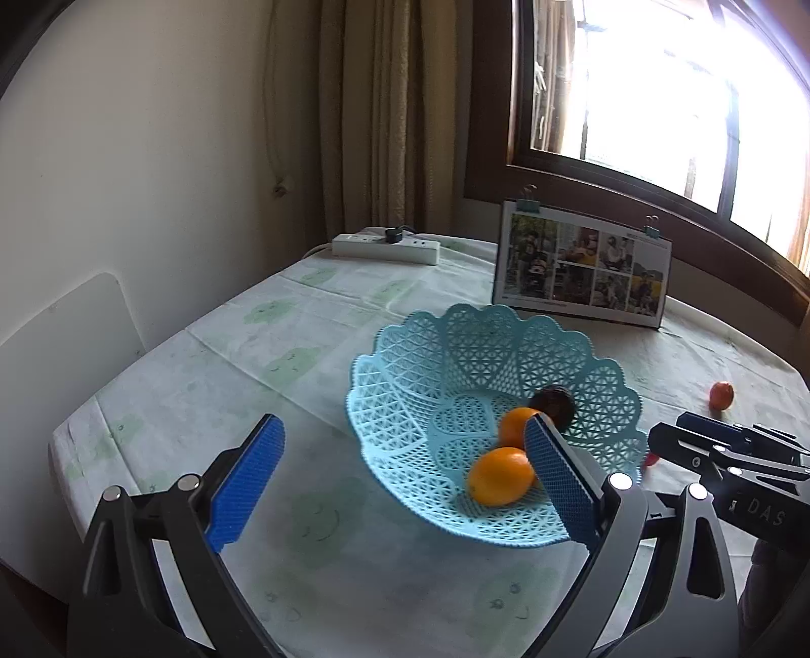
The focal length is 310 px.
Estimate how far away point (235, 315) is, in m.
0.360
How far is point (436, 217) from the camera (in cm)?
79.0
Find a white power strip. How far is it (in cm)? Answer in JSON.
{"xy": [411, 250], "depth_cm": 50.3}
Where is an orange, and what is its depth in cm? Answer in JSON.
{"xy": [501, 476], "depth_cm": 16.2}
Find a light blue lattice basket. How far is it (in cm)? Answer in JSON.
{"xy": [437, 384], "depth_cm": 26.2}
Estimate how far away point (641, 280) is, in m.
0.355
